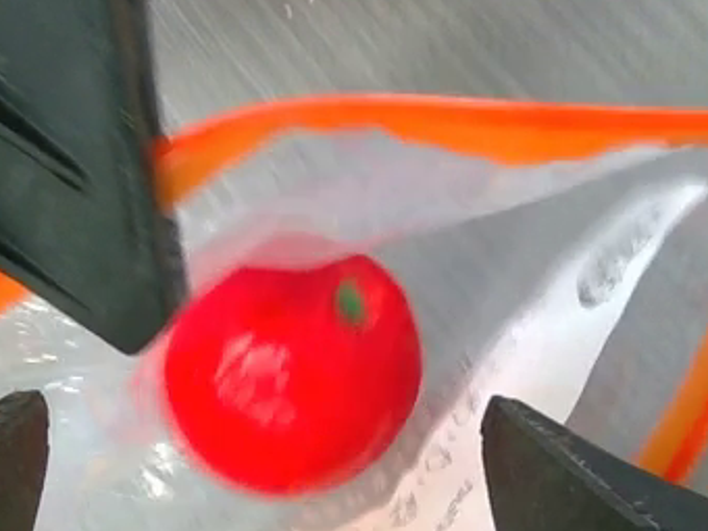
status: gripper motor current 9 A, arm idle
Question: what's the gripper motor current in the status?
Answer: 9 A

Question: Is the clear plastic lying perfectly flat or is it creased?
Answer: It's creased, with visible folds.

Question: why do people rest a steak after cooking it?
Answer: Resting helps the meat hold on to its juices when it's sliced.

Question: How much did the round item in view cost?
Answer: The photo doesn't show what it cost, so I can't tell.

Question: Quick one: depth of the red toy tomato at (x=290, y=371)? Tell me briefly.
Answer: Along the camera's viewing axis, the red toy tomato at (x=290, y=371) is 21.9 centimeters out.

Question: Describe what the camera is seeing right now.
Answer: A shiny red, tomato-like object with a green spot sits in or behind clear plastic with orange edging, with dark gripper parts around it and a grey surface underneath.

